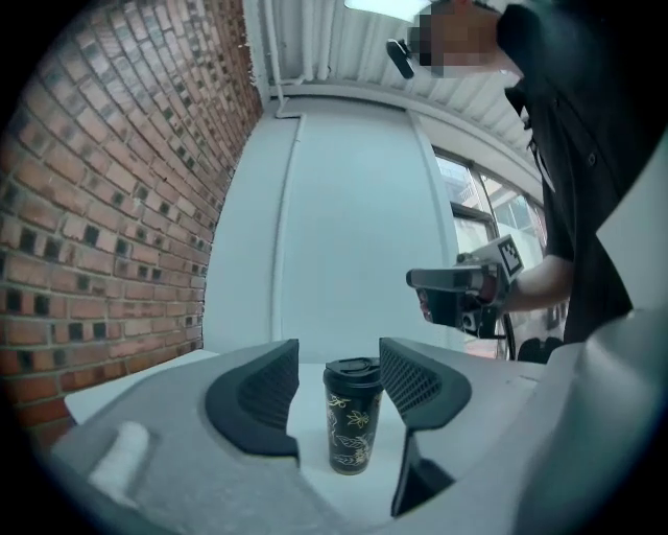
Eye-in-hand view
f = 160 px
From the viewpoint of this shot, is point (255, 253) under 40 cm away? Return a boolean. False
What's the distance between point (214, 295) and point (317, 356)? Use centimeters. About 57.5 cm.
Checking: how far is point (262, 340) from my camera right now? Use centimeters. Roughly 62.7 cm.
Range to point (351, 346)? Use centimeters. It's about 65.7 cm away.
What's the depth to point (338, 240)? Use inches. Depth: 29.5 in.
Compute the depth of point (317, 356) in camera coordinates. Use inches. Depth: 25.1 in.
